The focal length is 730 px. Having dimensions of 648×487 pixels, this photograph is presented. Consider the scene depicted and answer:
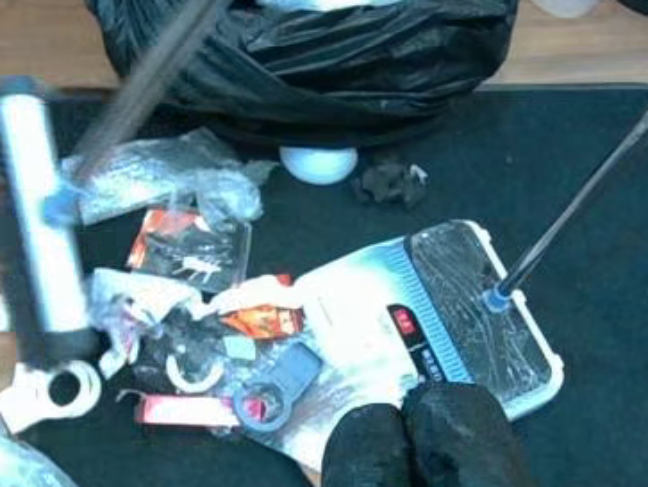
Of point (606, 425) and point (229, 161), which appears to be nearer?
point (606, 425)

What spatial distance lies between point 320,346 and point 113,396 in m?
0.218

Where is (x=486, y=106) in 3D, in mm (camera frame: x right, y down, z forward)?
(216, -183, 969)

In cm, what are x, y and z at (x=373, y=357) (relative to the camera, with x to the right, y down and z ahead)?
(5.3, 12.3, 77.1)

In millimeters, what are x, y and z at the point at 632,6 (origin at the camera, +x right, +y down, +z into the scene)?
(465, -357, 1091)

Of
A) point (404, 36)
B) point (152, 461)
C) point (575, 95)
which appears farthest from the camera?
point (575, 95)

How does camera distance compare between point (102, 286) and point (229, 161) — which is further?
point (229, 161)

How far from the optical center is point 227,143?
0.879 meters

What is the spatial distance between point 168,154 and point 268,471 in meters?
0.387

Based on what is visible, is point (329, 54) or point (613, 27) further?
point (613, 27)

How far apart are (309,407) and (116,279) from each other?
9.73 inches

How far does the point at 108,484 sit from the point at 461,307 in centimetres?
39.4

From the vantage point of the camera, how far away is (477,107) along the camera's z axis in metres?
0.966

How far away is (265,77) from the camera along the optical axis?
0.746 meters

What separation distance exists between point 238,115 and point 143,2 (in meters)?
0.140

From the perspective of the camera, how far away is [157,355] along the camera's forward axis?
2.454 feet

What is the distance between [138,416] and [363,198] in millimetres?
360

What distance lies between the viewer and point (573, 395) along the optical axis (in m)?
0.785

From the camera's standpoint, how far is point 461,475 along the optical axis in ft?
0.228

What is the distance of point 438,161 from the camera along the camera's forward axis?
0.915m

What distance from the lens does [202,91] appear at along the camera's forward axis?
754 mm

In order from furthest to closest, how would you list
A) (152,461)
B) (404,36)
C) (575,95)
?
(575,95) > (404,36) > (152,461)

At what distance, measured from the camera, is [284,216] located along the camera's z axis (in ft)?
2.821
